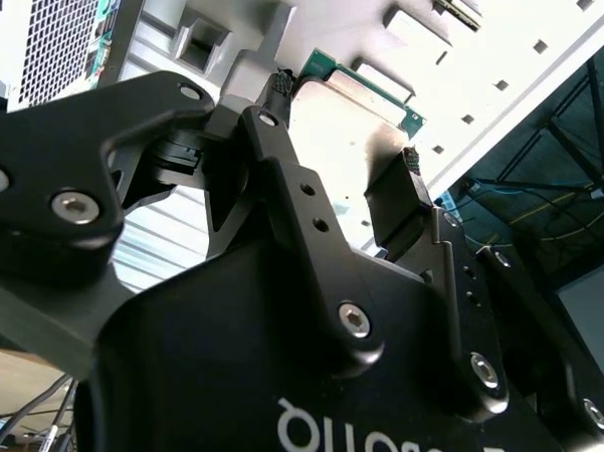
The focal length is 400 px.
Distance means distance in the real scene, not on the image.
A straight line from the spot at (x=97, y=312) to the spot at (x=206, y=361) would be 0.021 m long.
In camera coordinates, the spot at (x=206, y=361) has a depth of 0.060 m.
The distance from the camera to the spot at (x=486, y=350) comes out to 0.084 m.
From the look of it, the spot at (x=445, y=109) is 0.370 m from the camera.
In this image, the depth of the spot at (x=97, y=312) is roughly 0.065 m.
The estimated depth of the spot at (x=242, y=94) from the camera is 0.219 m.
